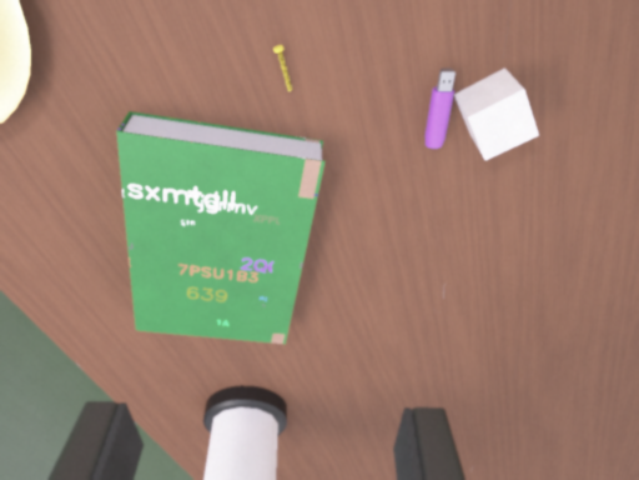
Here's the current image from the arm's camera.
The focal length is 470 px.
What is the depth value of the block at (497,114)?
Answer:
274 millimetres
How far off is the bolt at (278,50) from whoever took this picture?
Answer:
274 millimetres
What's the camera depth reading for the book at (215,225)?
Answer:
326 millimetres
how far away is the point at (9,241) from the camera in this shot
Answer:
365 millimetres
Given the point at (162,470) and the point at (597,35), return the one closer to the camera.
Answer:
The point at (597,35)
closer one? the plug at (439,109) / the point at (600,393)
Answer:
The plug at (439,109)
